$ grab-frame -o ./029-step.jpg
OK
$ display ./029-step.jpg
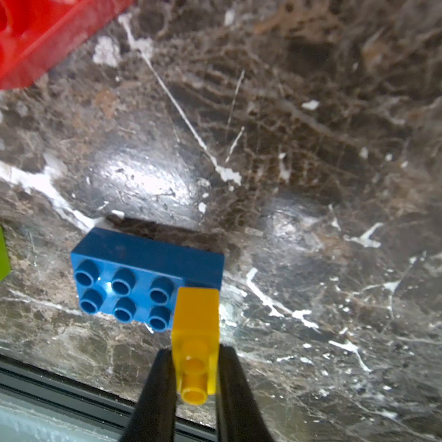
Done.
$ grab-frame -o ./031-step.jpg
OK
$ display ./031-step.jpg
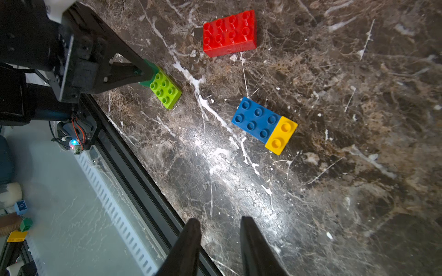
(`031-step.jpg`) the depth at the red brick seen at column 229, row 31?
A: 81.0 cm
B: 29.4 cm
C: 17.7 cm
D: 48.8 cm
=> C
